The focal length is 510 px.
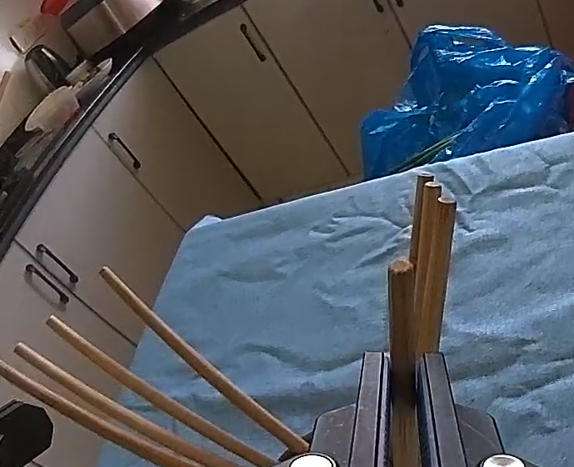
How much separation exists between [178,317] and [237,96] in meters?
1.147

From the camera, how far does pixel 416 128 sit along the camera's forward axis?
2.442 ft

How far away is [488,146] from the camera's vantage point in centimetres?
55.3

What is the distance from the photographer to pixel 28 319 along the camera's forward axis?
99.8 cm

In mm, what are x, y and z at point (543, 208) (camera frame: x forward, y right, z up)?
(356, 195, 20)

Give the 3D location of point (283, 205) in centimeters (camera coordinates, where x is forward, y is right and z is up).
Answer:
(54.3, -0.4, 2.9)

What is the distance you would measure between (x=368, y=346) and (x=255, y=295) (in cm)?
14.2

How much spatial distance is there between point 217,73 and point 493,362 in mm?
1368

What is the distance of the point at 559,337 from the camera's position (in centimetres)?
28.3

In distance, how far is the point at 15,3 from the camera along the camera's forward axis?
1617 millimetres

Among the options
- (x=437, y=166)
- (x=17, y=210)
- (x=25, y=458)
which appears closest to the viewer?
(x=25, y=458)

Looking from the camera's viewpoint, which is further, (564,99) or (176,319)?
(564,99)

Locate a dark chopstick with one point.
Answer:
(401, 316)

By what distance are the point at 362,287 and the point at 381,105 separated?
114.0 centimetres

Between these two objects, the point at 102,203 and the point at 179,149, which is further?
the point at 179,149

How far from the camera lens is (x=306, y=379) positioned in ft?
1.229

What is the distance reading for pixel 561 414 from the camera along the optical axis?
0.823ft

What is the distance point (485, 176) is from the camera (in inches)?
16.19
